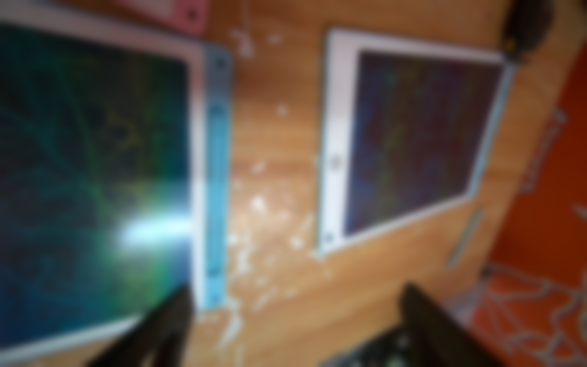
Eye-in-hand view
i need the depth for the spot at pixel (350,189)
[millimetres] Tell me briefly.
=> 206 mm or so.
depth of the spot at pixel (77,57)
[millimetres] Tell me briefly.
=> 100 mm, roughly.
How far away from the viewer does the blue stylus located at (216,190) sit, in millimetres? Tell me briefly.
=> Maybe 149 mm.
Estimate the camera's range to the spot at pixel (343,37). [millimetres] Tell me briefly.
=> Maybe 155 mm.
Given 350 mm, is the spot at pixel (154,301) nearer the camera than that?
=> yep
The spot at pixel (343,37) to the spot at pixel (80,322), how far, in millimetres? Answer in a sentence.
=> I get 262 mm.
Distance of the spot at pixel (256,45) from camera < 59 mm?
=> nope
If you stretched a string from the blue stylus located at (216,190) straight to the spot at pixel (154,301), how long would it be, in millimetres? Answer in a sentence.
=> I'd say 92 mm.
